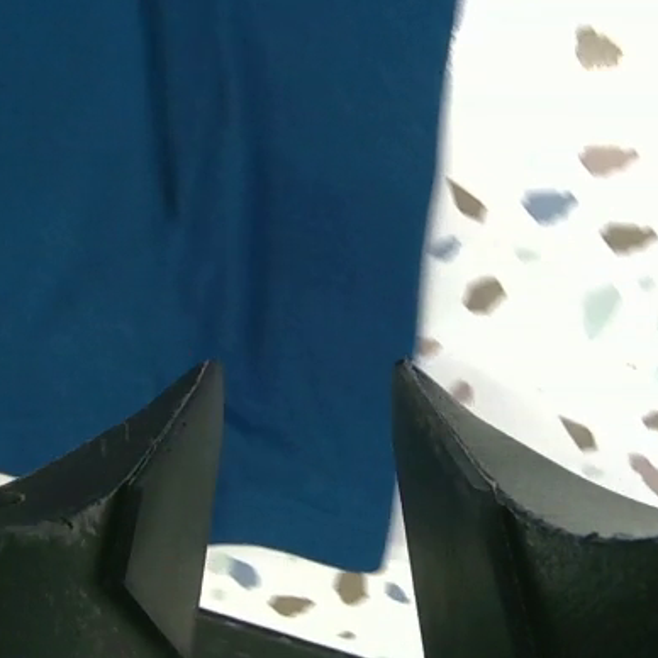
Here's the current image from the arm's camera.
In the direction the gripper is pointing, how far off is the shirt near (178, 136)?

13.5 cm.

Whether the shirt near (178, 136) is to the gripper's right.

No.

